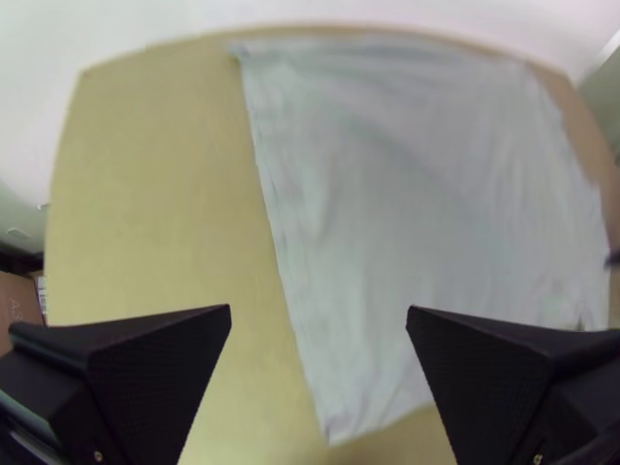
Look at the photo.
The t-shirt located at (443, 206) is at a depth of 34 centimetres.
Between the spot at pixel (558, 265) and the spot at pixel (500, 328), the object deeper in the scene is the spot at pixel (558, 265).
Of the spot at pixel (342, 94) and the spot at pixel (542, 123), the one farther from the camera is the spot at pixel (542, 123).
